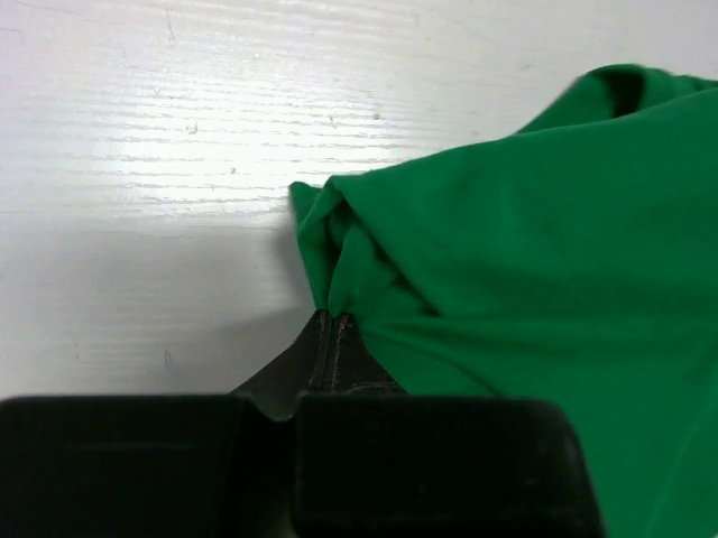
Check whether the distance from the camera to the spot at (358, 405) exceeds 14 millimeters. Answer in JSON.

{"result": true}

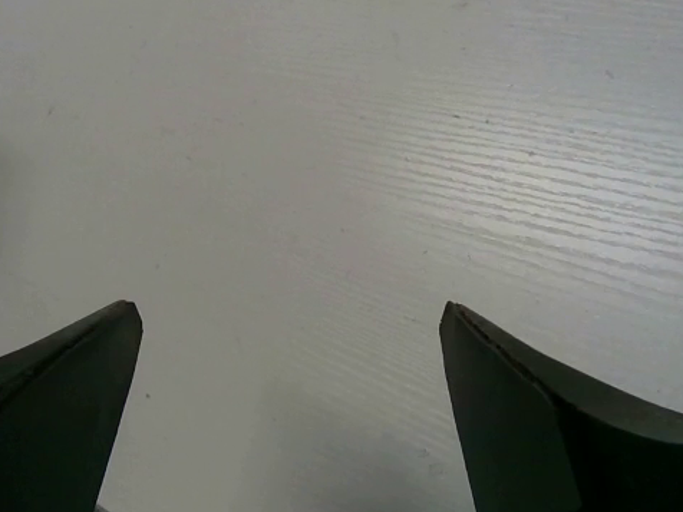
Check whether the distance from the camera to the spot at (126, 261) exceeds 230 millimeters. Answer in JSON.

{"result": true}

